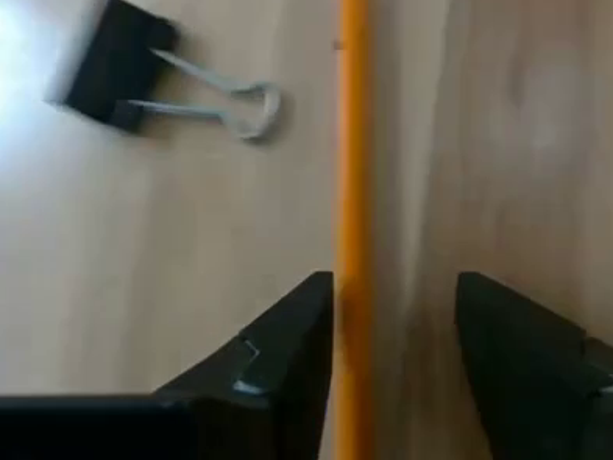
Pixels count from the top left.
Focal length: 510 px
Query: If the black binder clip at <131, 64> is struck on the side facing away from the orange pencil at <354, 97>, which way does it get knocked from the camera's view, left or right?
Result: right
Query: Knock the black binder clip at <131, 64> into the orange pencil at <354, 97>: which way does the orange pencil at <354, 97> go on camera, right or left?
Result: right
